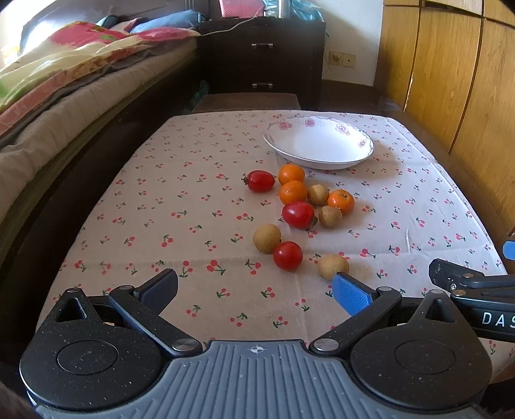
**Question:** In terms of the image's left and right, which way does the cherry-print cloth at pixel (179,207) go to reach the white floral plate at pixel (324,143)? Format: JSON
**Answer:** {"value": "right"}

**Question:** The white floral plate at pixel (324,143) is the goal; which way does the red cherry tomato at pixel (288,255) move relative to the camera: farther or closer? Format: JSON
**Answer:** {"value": "farther"}

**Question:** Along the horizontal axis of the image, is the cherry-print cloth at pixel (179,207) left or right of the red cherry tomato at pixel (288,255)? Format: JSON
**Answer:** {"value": "left"}

